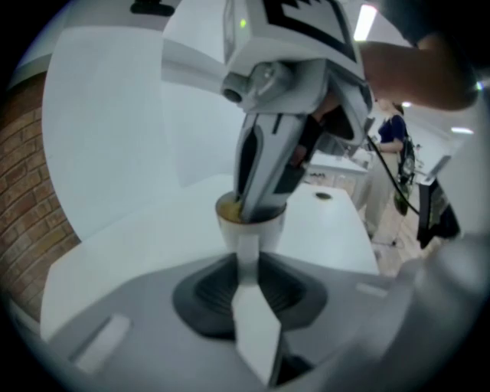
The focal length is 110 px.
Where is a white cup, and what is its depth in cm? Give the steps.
Location: (268, 230)
Edges: (218, 218), (280, 234)
Size in the image = sqrt((280 - 218)^2 + (234 - 218)^2) = 64 px
Real size ≈ 5.9 cm
Depth = focal length * real size / size in the image = 110 * 5.9 / 64 = 10.1 cm
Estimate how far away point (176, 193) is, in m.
0.417
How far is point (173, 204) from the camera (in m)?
0.328
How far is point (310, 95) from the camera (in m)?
0.053
